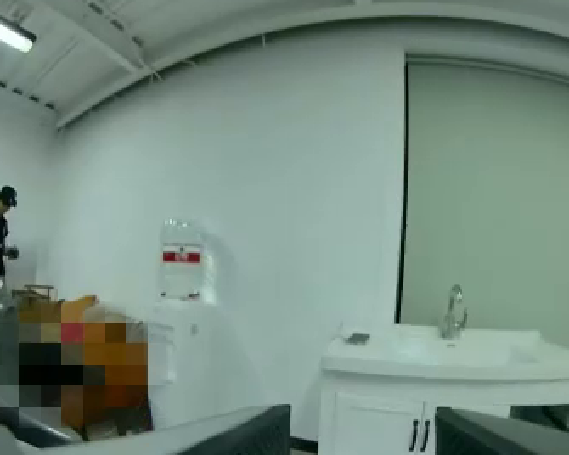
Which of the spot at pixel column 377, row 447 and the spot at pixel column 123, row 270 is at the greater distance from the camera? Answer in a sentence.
Between the spot at pixel column 123, row 270 and the spot at pixel column 377, row 447, the one that lies farther from the camera is the spot at pixel column 123, row 270.

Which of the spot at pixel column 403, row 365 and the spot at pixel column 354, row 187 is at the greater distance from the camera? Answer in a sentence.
Between the spot at pixel column 354, row 187 and the spot at pixel column 403, row 365, the one that lies farther from the camera is the spot at pixel column 354, row 187.

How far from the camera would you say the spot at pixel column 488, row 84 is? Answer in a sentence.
The spot at pixel column 488, row 84 is at a depth of 1.16 m.

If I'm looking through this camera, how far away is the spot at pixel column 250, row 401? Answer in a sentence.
The spot at pixel column 250, row 401 appears at a camera distance of 1.31 m.

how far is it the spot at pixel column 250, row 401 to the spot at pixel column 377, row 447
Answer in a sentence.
Taking depth into account, the spot at pixel column 250, row 401 and the spot at pixel column 377, row 447 are 0.93 m apart.

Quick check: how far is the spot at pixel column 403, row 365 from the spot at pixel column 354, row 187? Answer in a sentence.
The 3D distance between the spot at pixel column 403, row 365 and the spot at pixel column 354, row 187 comes to 0.91 m.

